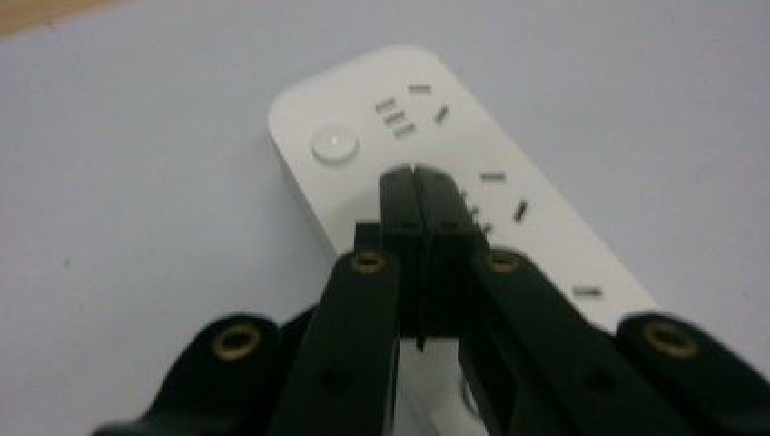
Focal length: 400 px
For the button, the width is 15 mm.
